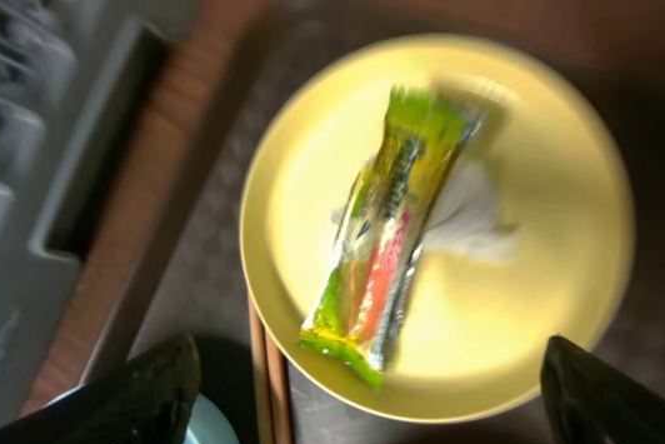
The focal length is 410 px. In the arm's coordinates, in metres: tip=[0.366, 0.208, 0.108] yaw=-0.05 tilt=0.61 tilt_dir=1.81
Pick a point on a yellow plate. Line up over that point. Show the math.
Yellow plate: at (489, 308)
Spot straight below the gripper: (411, 326)
Gap right in the picture ≈ 0.039 m
Gap up in the picture ≈ 0.010 m
Picture right, in the arm's axes = (cos(yaw), sin(yaw)) = (cos(-0.05), sin(-0.05)) = (0.999, -0.050)
Picture up, in the arm's axes = (-sin(yaw), cos(yaw)) = (0.050, 0.999)
Move = gap right × picture right + gap up × picture up = 0.039 × (0.999, -0.050) + 0.010 × (0.050, 0.999) = (0.039, 0.008) m
New position = tip + move = (0.366, 0.208) + (0.039, 0.008) = (0.405, 0.216) m
Length of the move = √(0.039² + 0.008²) = 0.040 m
Lined up before the move (within 0.02 m)? 0.040 ≥ 0.02, so no
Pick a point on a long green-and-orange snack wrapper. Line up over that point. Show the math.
Long green-and-orange snack wrapper: at (395, 188)
Spot straight below the gripper: (411, 326)
Gap right in the picture ≈ -0.002 m
Gap up in the picture ≈ 0.063 m
Picture right, in the arm's axes = (cos(yaw), sin(yaw)) = (cos(-0.05), sin(-0.05)) = (0.999, -0.050)
Picture up, in the arm's axes = (-sin(yaw), cos(yaw)) = (0.050, 0.999)
Move = gap right × picture right + gap up × picture up = -0.002 × (0.999, -0.050) + 0.063 × (0.050, 0.999) = (0.001, 0.063) m
New position = tip + move = (0.366, 0.208) + (0.001, 0.063) = (0.367, 0.271) m
Length of the move = √(0.001² + 0.063²) = 0.063 m
Lined up before the move (within 0.02 m)? 0.063 ≥ 0.02, so no
